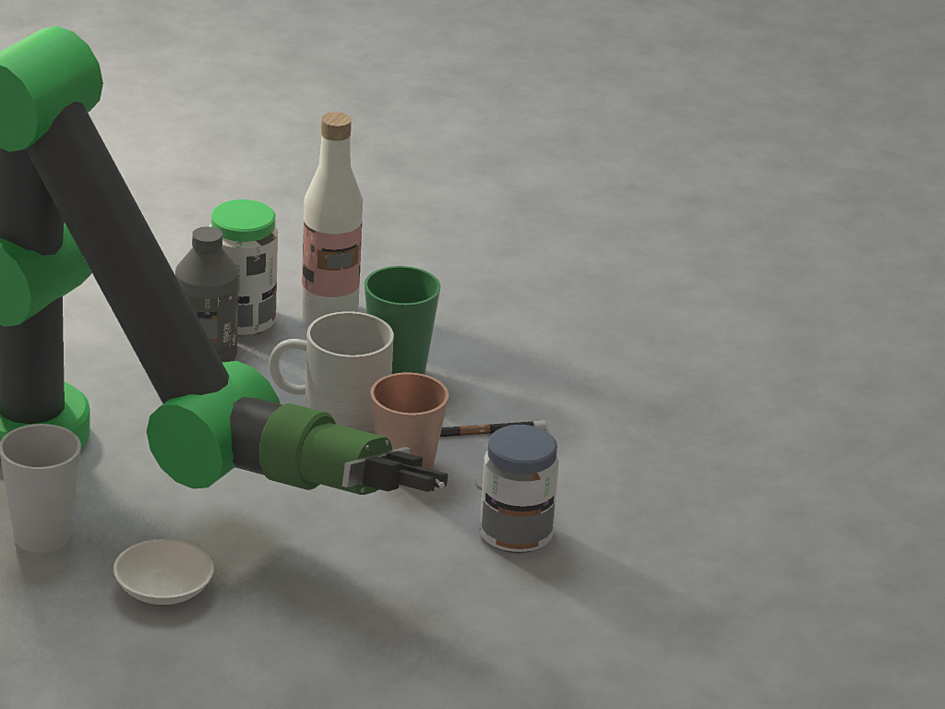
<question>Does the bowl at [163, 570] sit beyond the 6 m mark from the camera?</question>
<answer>nope</answer>
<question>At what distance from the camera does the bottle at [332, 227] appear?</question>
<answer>3.14 m</answer>
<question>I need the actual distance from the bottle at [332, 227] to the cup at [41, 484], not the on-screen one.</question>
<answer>0.49 m</answer>
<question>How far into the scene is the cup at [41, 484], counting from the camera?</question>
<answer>2.79 m</answer>
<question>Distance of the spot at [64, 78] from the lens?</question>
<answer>2.77 m</answer>
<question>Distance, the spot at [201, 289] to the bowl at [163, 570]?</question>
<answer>0.37 m</answer>
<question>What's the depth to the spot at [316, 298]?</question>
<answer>3.18 m</answer>
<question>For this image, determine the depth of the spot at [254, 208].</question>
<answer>3.15 m</answer>
